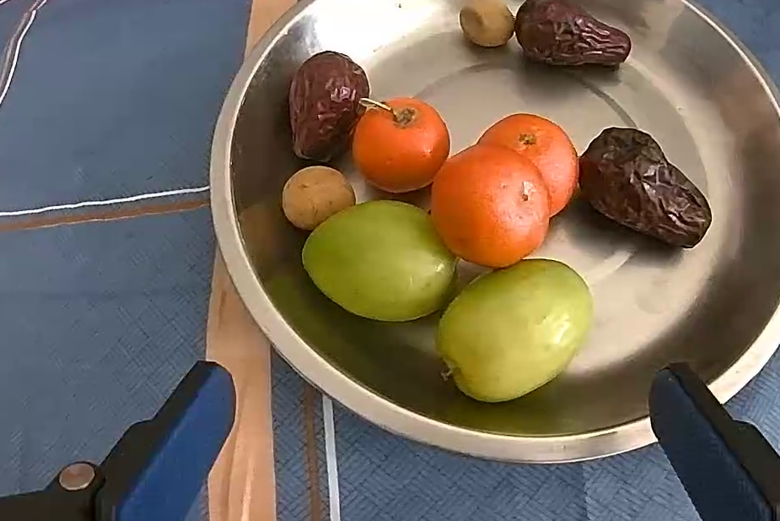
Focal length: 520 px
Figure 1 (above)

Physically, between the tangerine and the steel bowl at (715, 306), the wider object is the steel bowl.
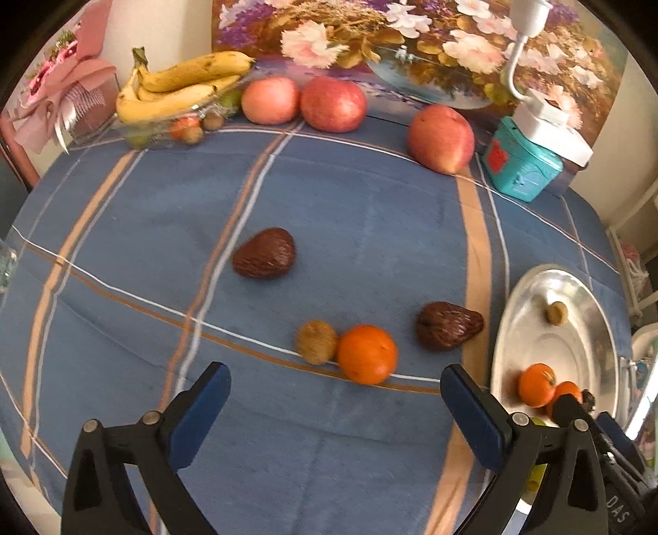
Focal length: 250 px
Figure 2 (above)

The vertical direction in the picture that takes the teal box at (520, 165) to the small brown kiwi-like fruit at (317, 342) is down.
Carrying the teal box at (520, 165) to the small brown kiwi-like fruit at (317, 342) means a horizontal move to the left in the frame.
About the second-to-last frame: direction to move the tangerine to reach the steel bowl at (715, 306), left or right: right
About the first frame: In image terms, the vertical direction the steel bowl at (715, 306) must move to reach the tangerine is up.
